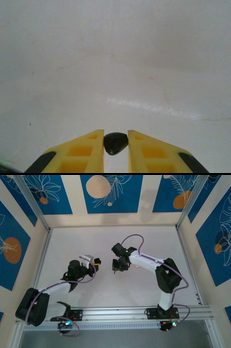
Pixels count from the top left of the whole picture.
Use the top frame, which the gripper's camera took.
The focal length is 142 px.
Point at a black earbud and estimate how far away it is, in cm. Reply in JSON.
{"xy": [115, 143], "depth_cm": 8.6}
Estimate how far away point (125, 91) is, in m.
0.155
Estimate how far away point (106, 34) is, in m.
0.140
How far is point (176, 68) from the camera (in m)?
0.129
